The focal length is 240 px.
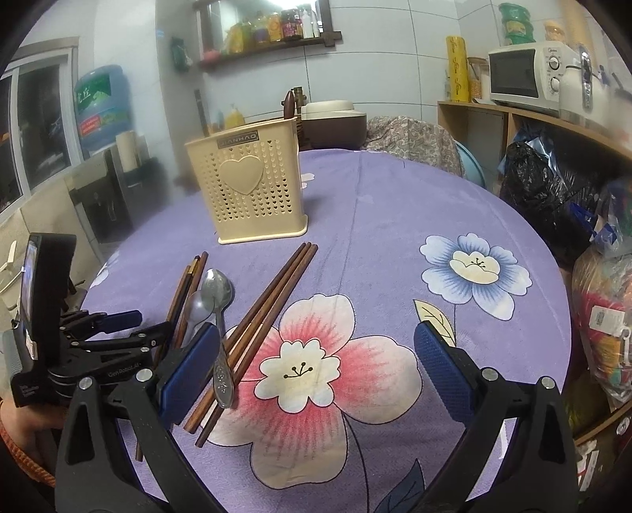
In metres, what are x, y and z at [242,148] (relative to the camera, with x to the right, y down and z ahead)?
(-0.088, -0.125, 0.257)

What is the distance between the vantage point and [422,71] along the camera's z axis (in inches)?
36.32

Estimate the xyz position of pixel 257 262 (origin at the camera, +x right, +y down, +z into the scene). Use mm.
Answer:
(-72, 10, 289)

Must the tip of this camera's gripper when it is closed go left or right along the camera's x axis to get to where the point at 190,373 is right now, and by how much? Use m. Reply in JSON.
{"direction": "left", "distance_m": 0.050}

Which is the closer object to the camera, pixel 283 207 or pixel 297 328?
pixel 297 328

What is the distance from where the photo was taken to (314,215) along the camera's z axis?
1.217 feet

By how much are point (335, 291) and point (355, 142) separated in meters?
0.717

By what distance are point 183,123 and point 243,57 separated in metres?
0.482

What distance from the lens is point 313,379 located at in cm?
16.1

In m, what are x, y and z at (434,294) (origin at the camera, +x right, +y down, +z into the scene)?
(0.113, 0.038, 0.212)

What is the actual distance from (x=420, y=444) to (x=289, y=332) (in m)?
0.139

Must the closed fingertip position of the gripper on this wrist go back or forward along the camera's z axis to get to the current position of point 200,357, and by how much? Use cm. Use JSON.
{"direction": "back", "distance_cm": 4.1}

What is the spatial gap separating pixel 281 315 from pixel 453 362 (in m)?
0.166

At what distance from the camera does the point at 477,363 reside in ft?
0.472

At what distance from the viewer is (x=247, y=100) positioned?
109.2 cm

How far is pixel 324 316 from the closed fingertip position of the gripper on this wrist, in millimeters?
83

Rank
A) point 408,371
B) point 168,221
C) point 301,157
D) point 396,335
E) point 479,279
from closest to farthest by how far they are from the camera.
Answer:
point 408,371 < point 396,335 < point 479,279 < point 168,221 < point 301,157

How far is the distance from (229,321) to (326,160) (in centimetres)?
51.7

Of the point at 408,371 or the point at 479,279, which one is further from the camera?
the point at 479,279

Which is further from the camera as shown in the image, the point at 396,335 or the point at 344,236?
the point at 344,236

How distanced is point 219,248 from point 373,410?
0.935ft

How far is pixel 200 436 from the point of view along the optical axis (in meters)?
0.122

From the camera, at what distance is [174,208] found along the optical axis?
510mm

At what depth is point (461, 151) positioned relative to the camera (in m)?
0.873

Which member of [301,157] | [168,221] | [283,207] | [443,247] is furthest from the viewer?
[301,157]

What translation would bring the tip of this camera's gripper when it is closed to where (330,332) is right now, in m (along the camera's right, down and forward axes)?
(0.010, 0.028, 0.065)

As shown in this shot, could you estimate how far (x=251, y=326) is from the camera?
0.203 meters
